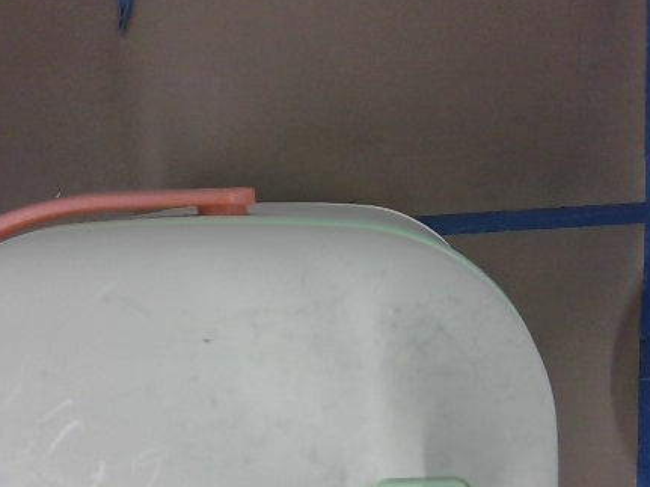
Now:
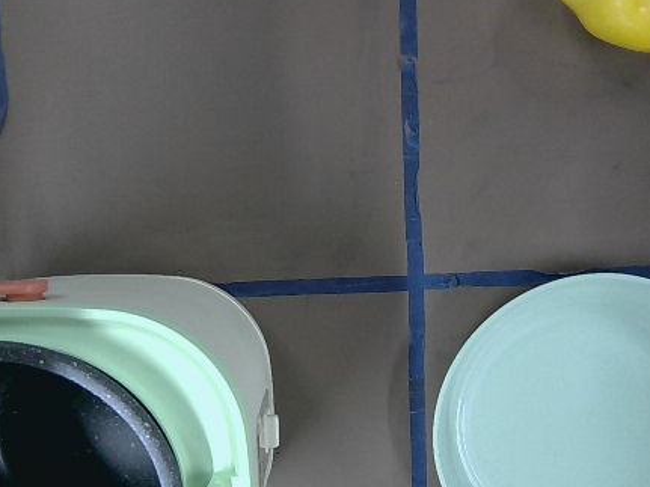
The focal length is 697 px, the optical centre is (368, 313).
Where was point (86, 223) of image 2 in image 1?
[234, 144]
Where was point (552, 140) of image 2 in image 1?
out of view
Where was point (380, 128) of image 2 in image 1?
[618, 6]
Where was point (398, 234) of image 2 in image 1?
[635, 148]
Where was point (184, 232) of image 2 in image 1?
[358, 153]
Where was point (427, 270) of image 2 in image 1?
out of view
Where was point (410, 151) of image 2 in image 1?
out of view
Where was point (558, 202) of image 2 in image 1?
out of view
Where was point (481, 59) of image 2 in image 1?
out of view
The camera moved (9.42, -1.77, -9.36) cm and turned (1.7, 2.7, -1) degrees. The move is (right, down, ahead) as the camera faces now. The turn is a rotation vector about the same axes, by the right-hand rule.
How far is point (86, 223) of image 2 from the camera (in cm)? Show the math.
In image 1: (234, 144)
Lens distortion: small
Without the rotation = (234, 144) rotated by (-1.7, -2.7, 1) degrees = (203, 162)
Parallax in x = 203 - 86 = 117 px
Pixels from centre = 203 - 368 = -165 px
Depth = (focal length * move right - pixels from centre * move ahead) / parallax = (697 * 9.42 - (-165) * (-9.36)) / 117 = (6565.74 - 1544.4) / 117 = 5021.34 / 117 = 42.9 cm
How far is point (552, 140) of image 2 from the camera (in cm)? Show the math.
In image 1: out of view, so can't triangulate
Depth by eye: about 42.6 cm
